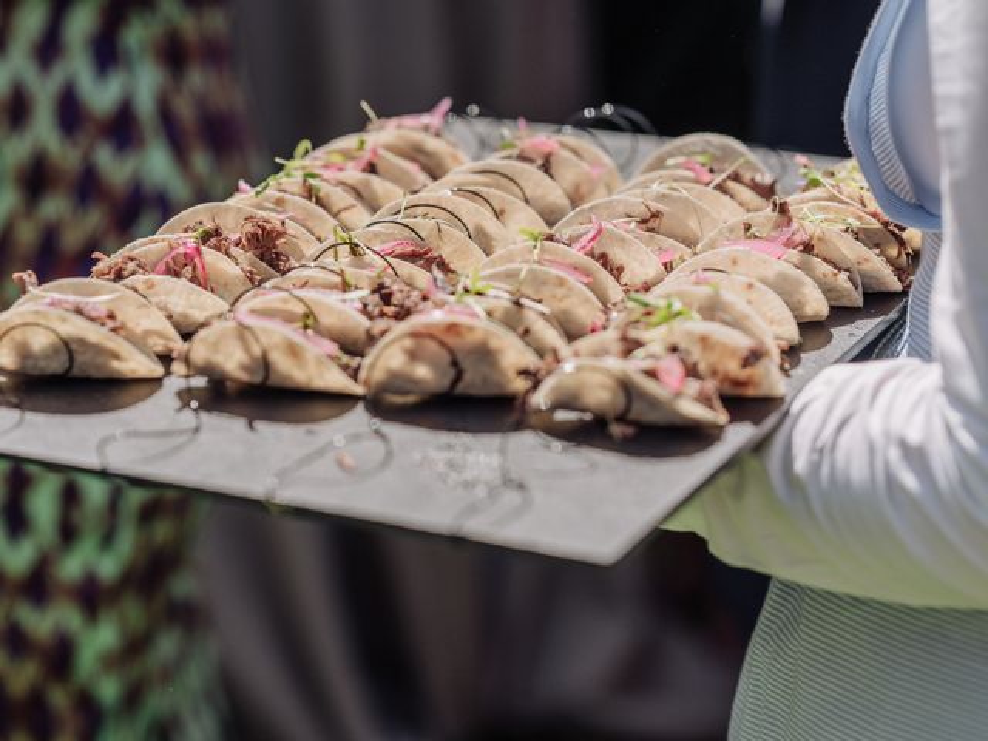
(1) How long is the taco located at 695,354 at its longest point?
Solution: around 0.10 m
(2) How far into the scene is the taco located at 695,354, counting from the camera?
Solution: 1.24 m from the camera.
